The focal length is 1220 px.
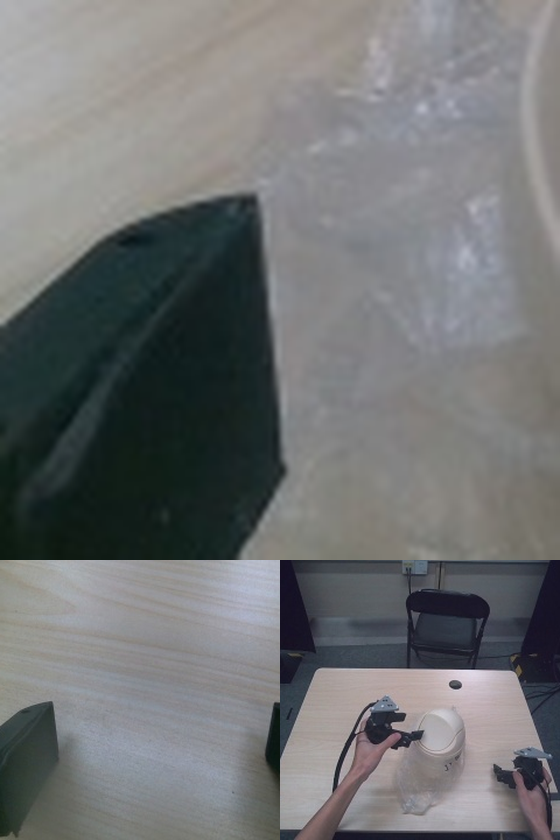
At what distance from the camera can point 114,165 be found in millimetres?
325

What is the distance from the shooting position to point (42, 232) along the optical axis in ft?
1.03

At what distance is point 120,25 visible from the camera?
14.04 inches

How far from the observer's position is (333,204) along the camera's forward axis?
304mm

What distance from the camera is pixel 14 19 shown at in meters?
0.36

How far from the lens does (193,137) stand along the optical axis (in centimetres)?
33.0
